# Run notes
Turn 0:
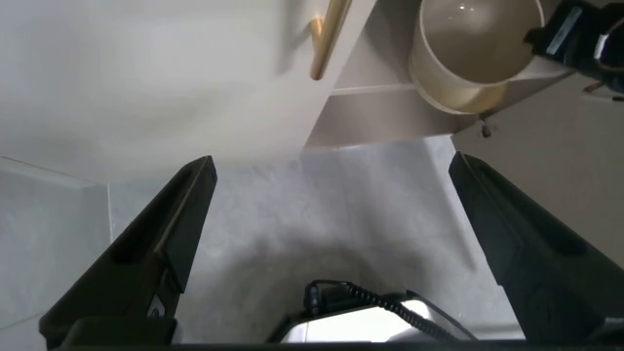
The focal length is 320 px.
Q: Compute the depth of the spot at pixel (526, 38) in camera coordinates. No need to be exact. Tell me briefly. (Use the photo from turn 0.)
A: Somewhere near 368 mm.
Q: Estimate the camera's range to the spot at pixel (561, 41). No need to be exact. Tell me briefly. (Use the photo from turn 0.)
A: Looks like 294 mm.
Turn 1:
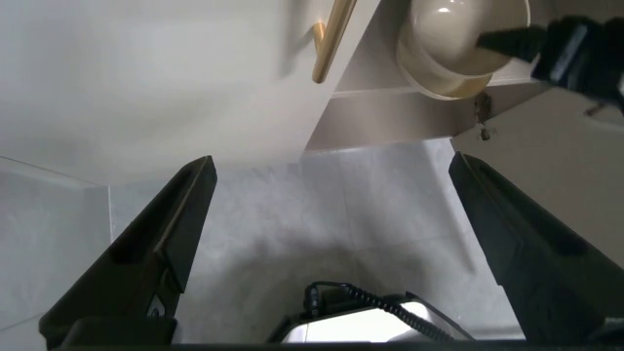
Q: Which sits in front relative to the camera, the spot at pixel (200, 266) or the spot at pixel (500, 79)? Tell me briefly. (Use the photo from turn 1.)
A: The spot at pixel (500, 79) is closest.
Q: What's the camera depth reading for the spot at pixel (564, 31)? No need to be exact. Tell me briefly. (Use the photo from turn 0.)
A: 289 mm or so.
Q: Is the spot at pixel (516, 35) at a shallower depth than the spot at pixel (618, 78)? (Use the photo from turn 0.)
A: no
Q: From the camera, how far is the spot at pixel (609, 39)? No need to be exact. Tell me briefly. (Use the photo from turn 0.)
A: Roughly 273 mm.
